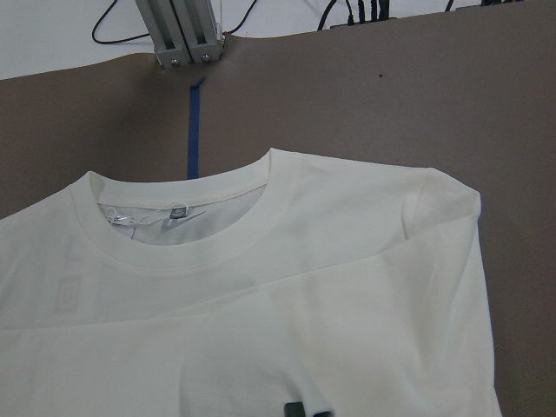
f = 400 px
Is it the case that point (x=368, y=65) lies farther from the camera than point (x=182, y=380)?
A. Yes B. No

A

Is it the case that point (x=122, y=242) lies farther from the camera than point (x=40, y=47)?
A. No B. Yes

A

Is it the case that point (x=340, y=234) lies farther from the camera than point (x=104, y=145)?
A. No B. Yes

A

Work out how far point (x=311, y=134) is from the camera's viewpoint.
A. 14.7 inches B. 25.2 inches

A

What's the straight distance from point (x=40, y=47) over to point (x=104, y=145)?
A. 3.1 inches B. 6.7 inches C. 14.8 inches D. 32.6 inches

C

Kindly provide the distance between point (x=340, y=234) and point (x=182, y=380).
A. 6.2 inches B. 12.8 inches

A

